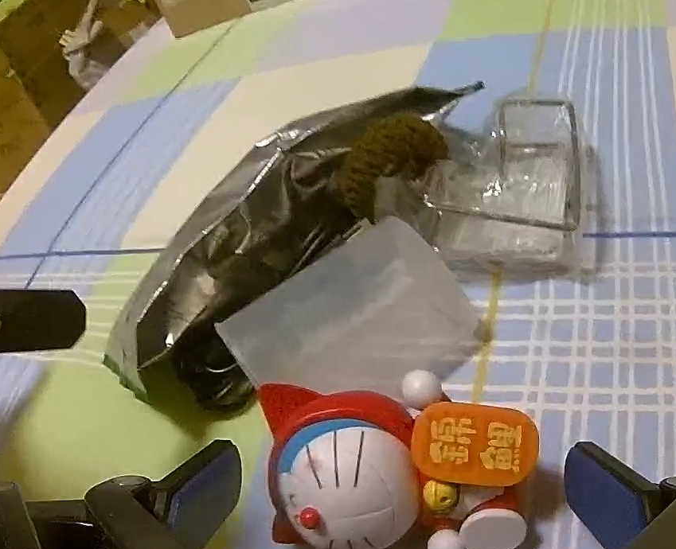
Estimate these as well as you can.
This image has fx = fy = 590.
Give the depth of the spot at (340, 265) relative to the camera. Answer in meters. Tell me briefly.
Roughly 0.196 metres from the viewpoint.
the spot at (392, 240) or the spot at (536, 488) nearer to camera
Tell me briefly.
The spot at (536, 488) is nearer the lens.
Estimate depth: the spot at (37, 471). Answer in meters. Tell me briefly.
About 0.232 metres.
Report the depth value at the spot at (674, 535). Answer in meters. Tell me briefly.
The spot at (674, 535) sits about 0.069 metres away.
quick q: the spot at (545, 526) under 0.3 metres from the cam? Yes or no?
yes
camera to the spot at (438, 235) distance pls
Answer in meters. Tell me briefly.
Depth: 0.207 metres.
